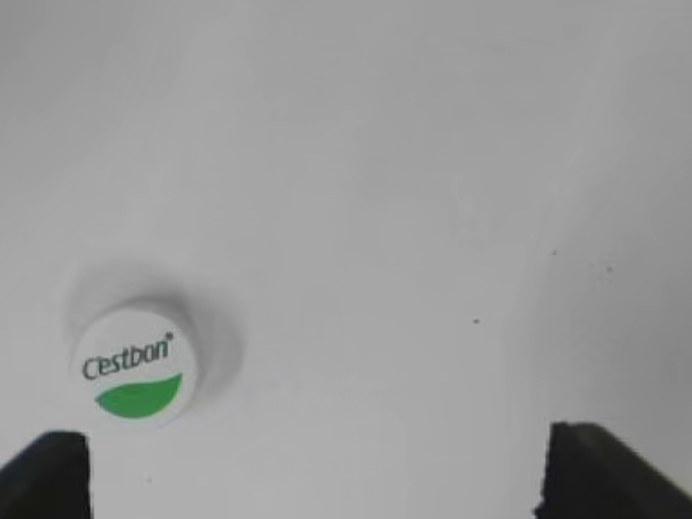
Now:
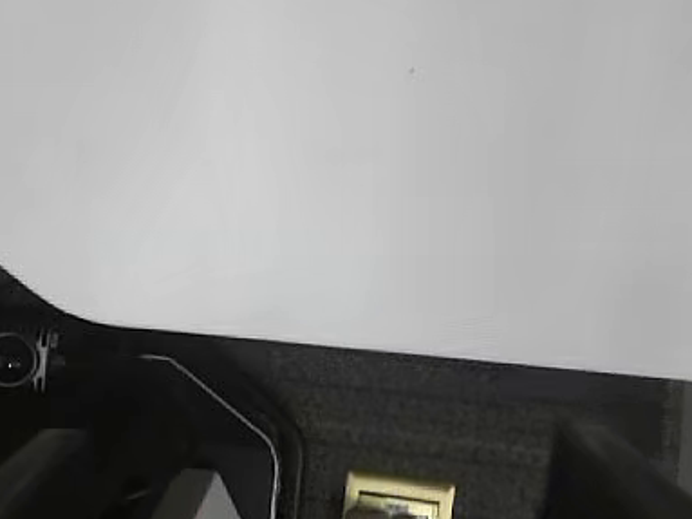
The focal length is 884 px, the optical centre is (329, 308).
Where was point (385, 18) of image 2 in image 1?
out of view
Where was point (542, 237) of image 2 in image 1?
out of view
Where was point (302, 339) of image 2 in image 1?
out of view
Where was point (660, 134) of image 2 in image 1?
out of view
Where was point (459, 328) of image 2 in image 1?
out of view
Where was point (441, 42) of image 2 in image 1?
out of view
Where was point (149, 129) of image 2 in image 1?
out of view
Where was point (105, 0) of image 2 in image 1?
out of view
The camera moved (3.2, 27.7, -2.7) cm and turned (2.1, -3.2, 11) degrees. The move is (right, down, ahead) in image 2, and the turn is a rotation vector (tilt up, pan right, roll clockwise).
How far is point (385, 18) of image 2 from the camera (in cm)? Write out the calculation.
In image 1: out of view, so can't triangulate
Estimated depth ~ 25.9 cm
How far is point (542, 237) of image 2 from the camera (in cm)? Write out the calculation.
In image 1: out of view, so can't triangulate
Estimated depth ~ 26.2 cm
